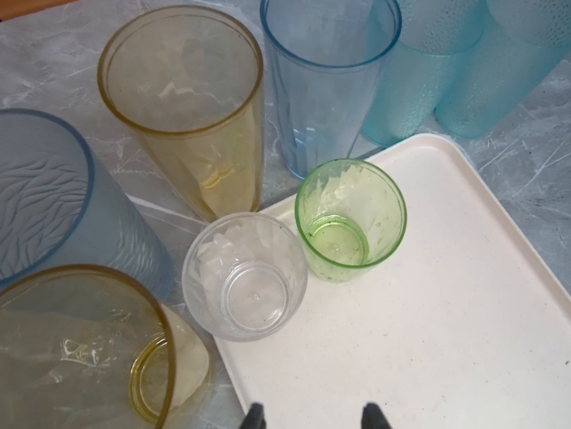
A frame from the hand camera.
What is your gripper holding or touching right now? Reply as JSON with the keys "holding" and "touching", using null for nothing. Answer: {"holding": null, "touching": null}
The short green translucent tumbler at pixel (348, 221) is how far from the camera? (in centimeters) Number only. Answer: 29.0
Taking 40 cm as the threshold, is the spot at pixel (508, 275) beyond it from the camera? Return a boolean. Answer: False
Distance from camera: which is greater, the spot at pixel (373, 389) or the spot at pixel (398, 20)? Answer: spot at pixel (373, 389)
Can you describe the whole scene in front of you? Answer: Several translucent plastic cups in blue, amber, teal, green and clear stand on a grey marbled surface around an off-white tray. The small green and clear cups are at the tray's edge, and most of the tray is empty. Two dark gripper tips show at the bottom of the view.
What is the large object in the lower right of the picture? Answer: It is a flat, off-white tray with a raised rim.
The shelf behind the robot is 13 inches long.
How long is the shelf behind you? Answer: 13 inches
Does the spot at pixel (370, 331) or the spot at pixel (166, 233) sit farther from the camera? Answer: spot at pixel (166, 233)
